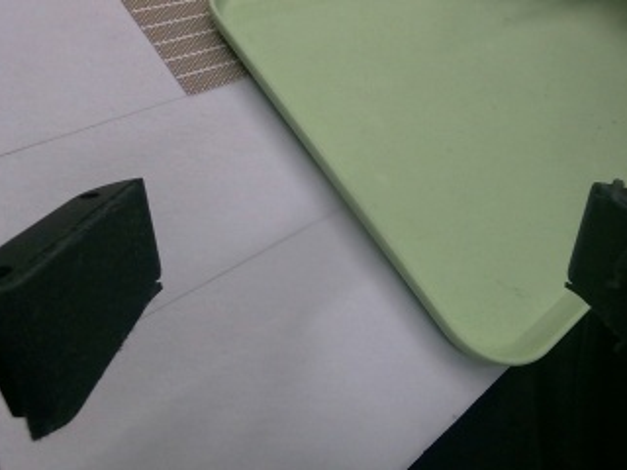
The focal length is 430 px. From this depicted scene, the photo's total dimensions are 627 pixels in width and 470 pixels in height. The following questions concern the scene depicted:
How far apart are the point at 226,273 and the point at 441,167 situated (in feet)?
0.43

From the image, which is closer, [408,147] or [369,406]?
[369,406]

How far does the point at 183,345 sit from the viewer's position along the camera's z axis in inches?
6.62

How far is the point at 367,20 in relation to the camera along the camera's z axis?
0.27m

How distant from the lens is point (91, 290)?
0.07 metres

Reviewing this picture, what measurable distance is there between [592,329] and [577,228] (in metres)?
0.06

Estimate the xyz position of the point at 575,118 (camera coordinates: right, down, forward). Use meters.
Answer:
(0.177, -0.079, 0.278)

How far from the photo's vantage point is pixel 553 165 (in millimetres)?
254

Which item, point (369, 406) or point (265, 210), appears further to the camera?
point (265, 210)

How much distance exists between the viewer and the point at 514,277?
213 mm

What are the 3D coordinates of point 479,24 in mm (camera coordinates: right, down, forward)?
(119, -151, 298)

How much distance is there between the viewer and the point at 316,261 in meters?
0.20

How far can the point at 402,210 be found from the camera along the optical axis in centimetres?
21.5

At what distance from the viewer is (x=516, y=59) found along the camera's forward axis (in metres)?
0.29

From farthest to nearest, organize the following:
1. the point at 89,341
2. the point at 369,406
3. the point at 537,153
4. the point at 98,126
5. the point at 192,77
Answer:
the point at 537,153
the point at 192,77
the point at 98,126
the point at 369,406
the point at 89,341

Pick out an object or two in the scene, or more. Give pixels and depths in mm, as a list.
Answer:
- tray (469, 126): 252 mm

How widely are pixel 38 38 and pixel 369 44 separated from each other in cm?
17.8

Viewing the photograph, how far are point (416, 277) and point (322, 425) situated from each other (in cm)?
7.6
